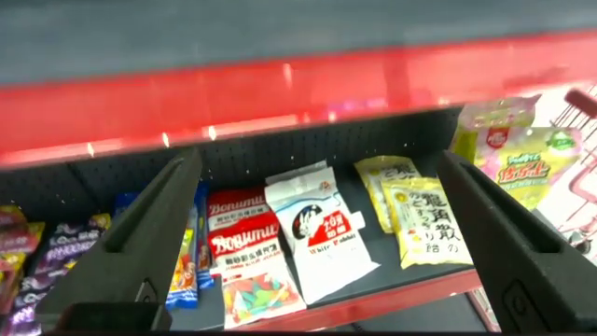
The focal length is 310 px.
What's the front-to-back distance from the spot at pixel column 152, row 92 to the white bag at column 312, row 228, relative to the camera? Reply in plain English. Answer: From the viewpoint, the white bag at column 312, row 228 is farther than the spot at pixel column 152, row 92 by approximately 37 cm.
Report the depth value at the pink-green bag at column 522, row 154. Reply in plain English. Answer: The camera is separated from the pink-green bag at column 522, row 154 by 51 cm.
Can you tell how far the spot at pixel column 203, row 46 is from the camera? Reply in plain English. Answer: The camera sees the spot at pixel column 203, row 46 at a depth of 19 cm.
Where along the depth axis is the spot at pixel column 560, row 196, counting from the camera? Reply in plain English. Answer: From the lens, the spot at pixel column 560, row 196 is about 88 cm away.
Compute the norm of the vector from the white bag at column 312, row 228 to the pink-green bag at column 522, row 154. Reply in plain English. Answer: The distance separating the white bag at column 312, row 228 and the pink-green bag at column 522, row 154 is roughly 37 cm.
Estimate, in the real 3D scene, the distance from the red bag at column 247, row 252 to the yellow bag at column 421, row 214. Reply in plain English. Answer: The estimated distance from the yellow bag at column 421, row 214 to the red bag at column 247, row 252 is 33 cm.
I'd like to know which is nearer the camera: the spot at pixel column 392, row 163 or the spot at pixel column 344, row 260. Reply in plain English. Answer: Between the spot at pixel column 344, row 260 and the spot at pixel column 392, row 163, the nearer to the camera turns out to be the spot at pixel column 344, row 260.
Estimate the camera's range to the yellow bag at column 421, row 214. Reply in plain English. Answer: The yellow bag at column 421, row 214 sits 59 cm from the camera.
